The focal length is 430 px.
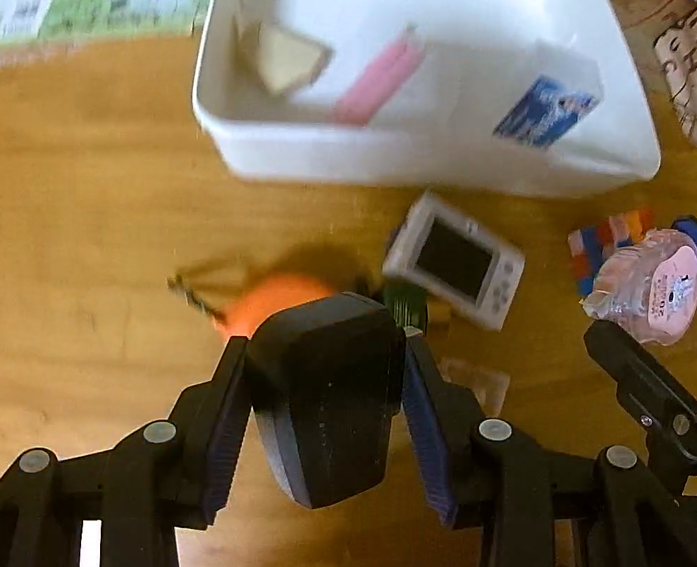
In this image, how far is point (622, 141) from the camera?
0.897ft

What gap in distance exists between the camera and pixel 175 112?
27.6cm

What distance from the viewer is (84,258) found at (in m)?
0.253

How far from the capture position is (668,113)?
37.1 centimetres

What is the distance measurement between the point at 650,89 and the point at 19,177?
62.2 centimetres

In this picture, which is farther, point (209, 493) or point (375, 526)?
point (375, 526)

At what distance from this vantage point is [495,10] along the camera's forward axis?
13.26 inches

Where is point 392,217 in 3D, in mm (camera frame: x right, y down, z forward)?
(30, -45, 293)

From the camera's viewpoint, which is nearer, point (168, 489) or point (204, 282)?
point (168, 489)

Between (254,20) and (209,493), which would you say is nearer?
(209,493)

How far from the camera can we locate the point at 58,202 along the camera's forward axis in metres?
0.253

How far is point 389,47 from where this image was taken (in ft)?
1.016

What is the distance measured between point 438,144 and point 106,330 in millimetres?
233

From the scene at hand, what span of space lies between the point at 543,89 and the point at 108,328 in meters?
0.325

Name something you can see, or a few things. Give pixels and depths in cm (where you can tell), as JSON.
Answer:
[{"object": "colourful block puzzle", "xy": [605, 247]}, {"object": "blue-labelled box", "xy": [549, 113], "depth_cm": 26.6}, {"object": "wooden table", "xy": [41, 261], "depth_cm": 24.6}, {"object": "beige wedge", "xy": [288, 60], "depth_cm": 27.1}, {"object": "dark screen", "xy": [457, 264], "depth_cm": 27.0}, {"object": "white divided bin", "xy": [253, 148], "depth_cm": 22.1}]

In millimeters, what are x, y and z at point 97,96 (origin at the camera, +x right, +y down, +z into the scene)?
(-191, -139, 266)

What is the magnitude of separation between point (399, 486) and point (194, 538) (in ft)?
0.466

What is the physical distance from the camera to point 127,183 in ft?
0.866
